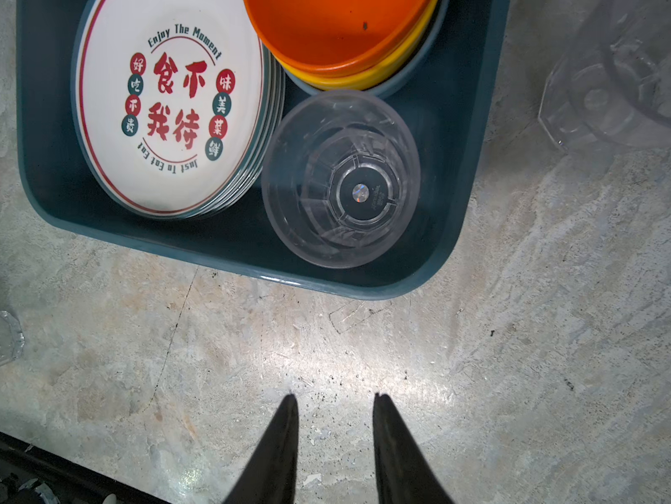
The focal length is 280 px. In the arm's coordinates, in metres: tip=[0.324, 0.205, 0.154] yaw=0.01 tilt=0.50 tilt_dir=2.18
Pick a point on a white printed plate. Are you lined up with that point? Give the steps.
White printed plate: at (173, 76)
Going straight down, the gripper lands at: (383, 301)
Error right in the picture: about -0.174 m
Error up in the picture: about 0.177 m
Picture right, in the arm's axes = (cos(yaw), sin(yaw)) = (cos(0.01), sin(0.01)) = (1.000, 0.010)
Picture up, in the arm's axes = (-sin(yaw), cos(yaw)) = (-0.010, 1.000)
Move = error right * picture right + error up * picture up = -0.174 * (1.000, 0.010) + 0.177 * (-0.010, 1.000) = (-0.176, 0.175) m
Target = tip + move = (0.324, 0.205) + (-0.176, 0.175) = (0.148, 0.380) m
Distance to move = sqrt((-0.176)^2 + 0.175^2) = 0.248 m
Lined up (within 0.02 m)? 0.248 >= 0.02, so no
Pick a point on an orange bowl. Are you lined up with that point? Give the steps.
Orange bowl: at (333, 37)
Going straight down, the gripper lands at: (383, 301)
Error right in the picture: about -0.028 m
Error up in the picture: about 0.172 m
Picture right, in the arm's axes = (cos(yaw), sin(yaw)) = (cos(0.01), sin(0.01)) = (1.000, 0.010)
Picture up, in the arm's axes = (-sin(yaw), cos(yaw)) = (-0.010, 1.000)
Move = error right * picture right + error up * picture up = -0.028 * (1.000, 0.010) + 0.172 * (-0.010, 1.000) = (-0.030, 0.172) m
Target = tip + move = (0.324, 0.205) + (-0.030, 0.172) = (0.294, 0.377) m
Distance to move = sqrt((-0.030)^2 + 0.172^2) = 0.175 m
Lined up (within 0.02 m)? 0.175 >= 0.02, so no
